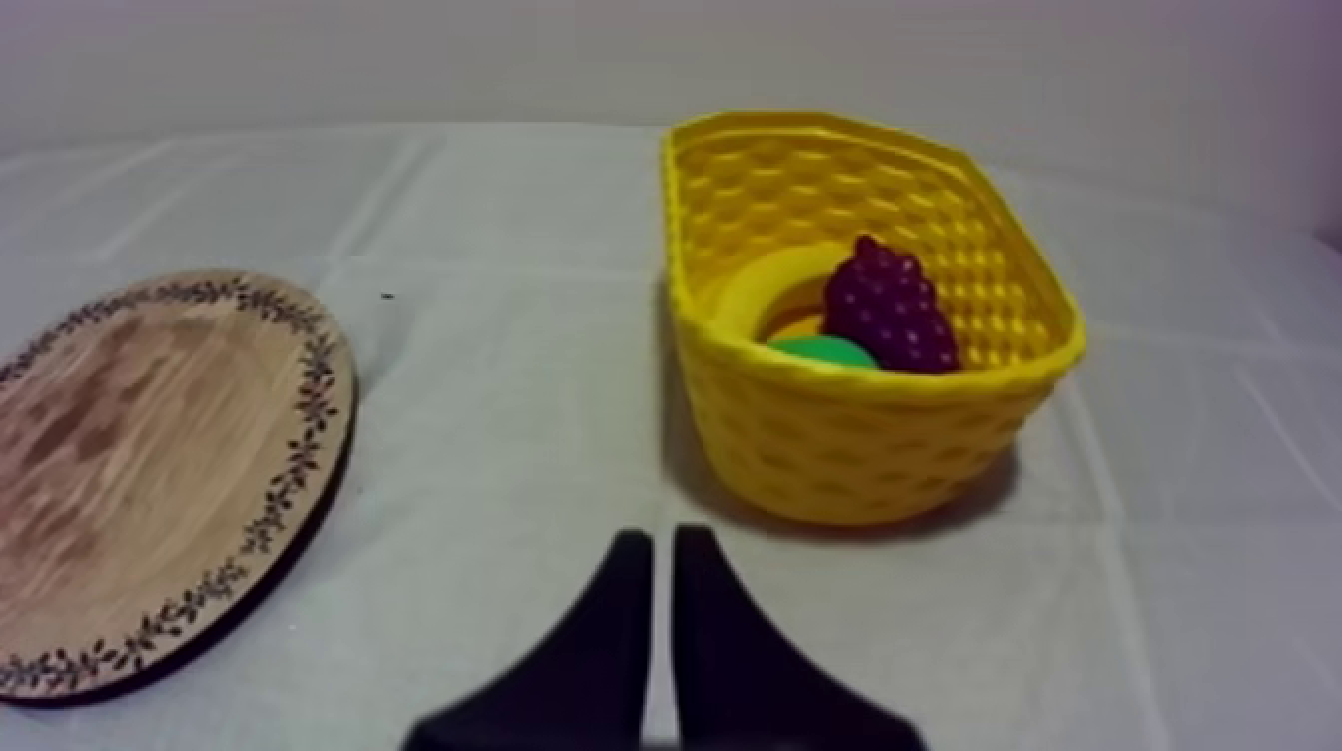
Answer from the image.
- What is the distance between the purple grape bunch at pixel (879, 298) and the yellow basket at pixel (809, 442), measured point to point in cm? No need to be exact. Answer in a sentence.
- My estimate is 12 cm.
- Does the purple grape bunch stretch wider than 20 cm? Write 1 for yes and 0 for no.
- 0
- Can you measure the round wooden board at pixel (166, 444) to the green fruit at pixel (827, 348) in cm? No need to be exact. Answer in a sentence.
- I'd say 34 cm.
